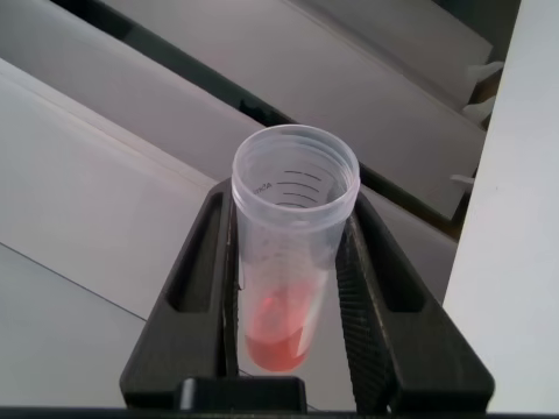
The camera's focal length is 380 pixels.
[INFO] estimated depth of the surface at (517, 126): 41 cm.
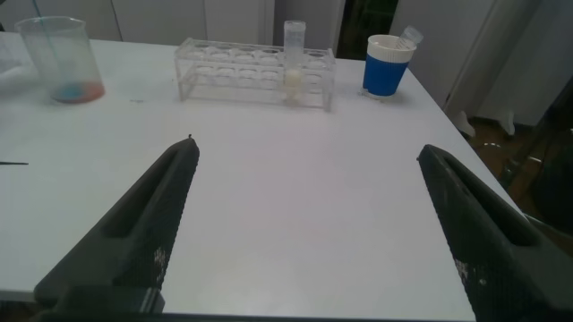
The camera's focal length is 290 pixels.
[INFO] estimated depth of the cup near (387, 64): 46 cm.
